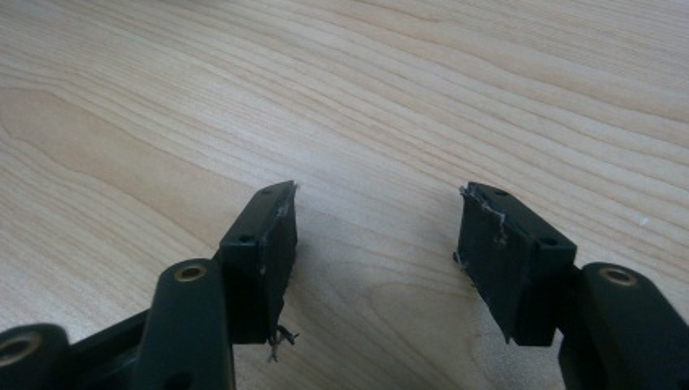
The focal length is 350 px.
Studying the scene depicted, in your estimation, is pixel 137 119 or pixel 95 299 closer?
pixel 95 299

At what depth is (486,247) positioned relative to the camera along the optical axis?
80mm

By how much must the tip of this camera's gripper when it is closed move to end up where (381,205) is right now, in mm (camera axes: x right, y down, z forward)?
(3, -3, 4)

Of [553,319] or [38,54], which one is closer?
[553,319]

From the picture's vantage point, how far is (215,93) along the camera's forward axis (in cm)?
14.2

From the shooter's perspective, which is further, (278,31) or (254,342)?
(278,31)

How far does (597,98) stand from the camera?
0.14 meters

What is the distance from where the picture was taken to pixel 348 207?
11.6 centimetres

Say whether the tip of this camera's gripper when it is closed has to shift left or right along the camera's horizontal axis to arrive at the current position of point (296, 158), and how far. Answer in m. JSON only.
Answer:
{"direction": "left", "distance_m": 0.026}

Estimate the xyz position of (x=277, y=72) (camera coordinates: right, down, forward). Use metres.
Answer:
(-0.028, -0.051, 0.148)

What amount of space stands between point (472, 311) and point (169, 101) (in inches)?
5.22

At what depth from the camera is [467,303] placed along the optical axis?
100mm

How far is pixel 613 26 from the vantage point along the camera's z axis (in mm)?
163

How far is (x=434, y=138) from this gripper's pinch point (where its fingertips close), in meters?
0.04

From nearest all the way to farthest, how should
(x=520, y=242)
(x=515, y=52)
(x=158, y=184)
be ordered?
(x=520, y=242) < (x=158, y=184) < (x=515, y=52)

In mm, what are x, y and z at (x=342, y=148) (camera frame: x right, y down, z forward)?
(-1, -17, 128)

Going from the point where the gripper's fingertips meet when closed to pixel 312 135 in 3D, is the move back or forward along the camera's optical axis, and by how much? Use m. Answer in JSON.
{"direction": "forward", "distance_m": 0.019}

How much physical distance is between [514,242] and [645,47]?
15.1 centimetres

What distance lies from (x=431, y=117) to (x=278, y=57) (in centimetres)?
7.1

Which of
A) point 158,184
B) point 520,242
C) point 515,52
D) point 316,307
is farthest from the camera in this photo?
point 515,52

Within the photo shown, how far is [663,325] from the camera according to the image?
0.05 m

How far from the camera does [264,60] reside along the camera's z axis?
15.2cm

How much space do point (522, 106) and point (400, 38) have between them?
0.06 metres

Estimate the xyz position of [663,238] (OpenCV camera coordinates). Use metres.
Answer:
(0.101, 0.014, 0.110)

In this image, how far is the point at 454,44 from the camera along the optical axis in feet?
0.51

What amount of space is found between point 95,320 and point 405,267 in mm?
89

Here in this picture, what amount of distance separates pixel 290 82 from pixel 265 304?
0.337 feet
